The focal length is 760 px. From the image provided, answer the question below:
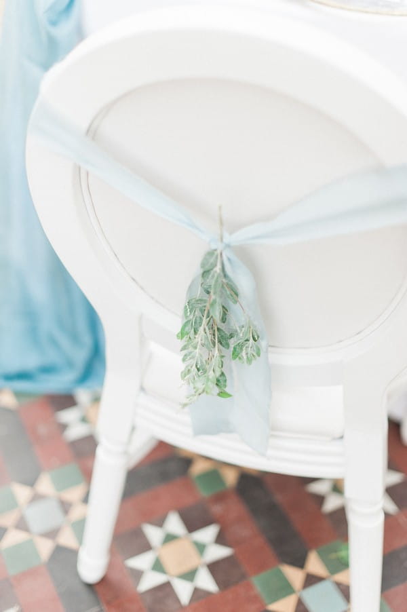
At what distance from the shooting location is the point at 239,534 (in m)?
1.45

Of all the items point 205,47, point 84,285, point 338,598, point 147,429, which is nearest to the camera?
point 205,47

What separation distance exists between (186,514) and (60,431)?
356 millimetres

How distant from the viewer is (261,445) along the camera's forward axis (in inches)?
38.7

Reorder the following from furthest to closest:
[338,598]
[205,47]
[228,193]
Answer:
[338,598], [228,193], [205,47]

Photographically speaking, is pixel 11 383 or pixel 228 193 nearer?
pixel 228 193

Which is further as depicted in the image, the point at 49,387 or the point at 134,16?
the point at 49,387

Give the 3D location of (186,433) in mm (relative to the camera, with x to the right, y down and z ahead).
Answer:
(-24, 177, 1062)

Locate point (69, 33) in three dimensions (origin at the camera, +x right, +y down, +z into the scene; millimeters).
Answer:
(-217, -441, 1233)

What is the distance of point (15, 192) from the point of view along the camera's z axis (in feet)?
4.98

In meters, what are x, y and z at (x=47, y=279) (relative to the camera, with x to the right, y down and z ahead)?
(-0.34, -0.06, 1.63)

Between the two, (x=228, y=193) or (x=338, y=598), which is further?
(x=338, y=598)

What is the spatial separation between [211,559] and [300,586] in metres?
0.17

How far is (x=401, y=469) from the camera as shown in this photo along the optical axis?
1.58 meters

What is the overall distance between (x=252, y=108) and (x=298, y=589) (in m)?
0.97

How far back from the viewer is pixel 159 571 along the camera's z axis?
138 cm

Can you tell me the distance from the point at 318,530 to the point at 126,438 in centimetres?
52

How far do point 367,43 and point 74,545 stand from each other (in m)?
1.00

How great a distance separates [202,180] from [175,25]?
17 centimetres

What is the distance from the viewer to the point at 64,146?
760 millimetres

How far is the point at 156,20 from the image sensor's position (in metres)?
0.64

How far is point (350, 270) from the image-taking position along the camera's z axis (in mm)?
779

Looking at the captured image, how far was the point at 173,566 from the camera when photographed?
139cm
